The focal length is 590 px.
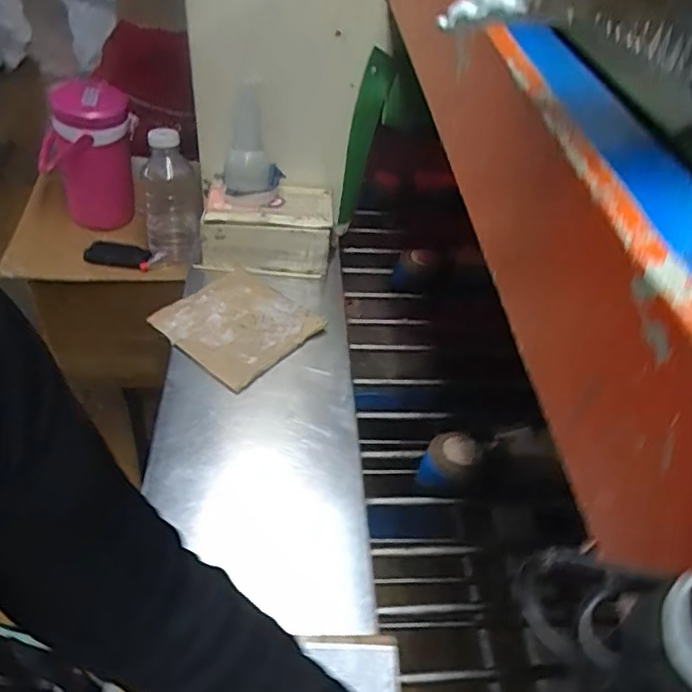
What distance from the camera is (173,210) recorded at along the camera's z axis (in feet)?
3.48

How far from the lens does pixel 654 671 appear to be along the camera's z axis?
117 millimetres

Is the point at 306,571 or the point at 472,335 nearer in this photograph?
the point at 306,571

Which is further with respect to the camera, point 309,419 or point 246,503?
point 309,419

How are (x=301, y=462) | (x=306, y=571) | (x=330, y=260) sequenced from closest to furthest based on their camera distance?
(x=306, y=571), (x=301, y=462), (x=330, y=260)

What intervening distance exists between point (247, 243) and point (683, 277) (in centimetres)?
75.5

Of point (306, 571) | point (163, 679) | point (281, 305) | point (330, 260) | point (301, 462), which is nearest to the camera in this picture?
point (163, 679)

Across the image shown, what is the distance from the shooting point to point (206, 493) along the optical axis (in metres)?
0.65

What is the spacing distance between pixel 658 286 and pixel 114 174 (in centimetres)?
114.3

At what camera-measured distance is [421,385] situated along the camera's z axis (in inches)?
34.32

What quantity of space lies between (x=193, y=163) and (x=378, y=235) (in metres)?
0.37

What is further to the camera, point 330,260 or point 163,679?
point 330,260

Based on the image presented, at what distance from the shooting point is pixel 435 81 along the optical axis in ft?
1.76

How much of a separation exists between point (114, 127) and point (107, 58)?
0.30m

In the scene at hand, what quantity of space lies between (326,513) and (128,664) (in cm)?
30.9

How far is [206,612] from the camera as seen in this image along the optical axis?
387 millimetres

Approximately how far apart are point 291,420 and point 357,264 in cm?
39.5

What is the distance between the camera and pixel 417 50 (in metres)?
0.58

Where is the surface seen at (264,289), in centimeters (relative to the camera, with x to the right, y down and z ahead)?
(-12.3, -8.5, 89.5)

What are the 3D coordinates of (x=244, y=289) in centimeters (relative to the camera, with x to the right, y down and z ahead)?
(-15.2, -8.4, 88.5)

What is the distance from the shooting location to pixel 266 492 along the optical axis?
65.4 centimetres

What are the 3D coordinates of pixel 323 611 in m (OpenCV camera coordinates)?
(-0.022, 0.258, 0.576)

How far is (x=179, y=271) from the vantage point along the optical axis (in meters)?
1.04
